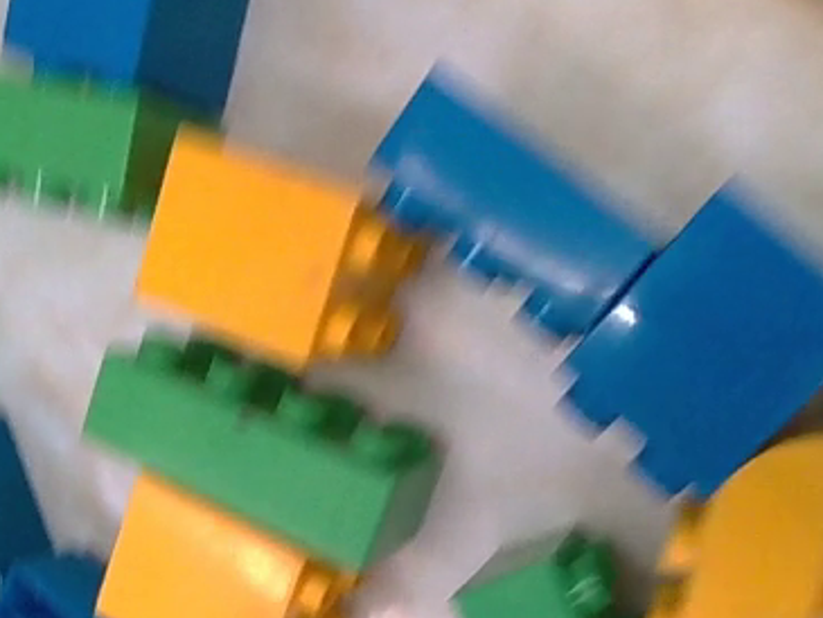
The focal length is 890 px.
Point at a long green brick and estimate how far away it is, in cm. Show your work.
Location: (62, 140)
Edge pixels: (11, 188), (31, 79)
Size in the image = √((31 - 11)² + (188 - 79)²) = 111 px
True size ≈ 2.1 cm
Distance = focal length · true size / size in the image = 890 · 2.1 / 111 = 16.8 cm
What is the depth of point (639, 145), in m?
0.168
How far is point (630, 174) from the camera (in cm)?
16.9
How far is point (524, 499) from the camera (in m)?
0.181
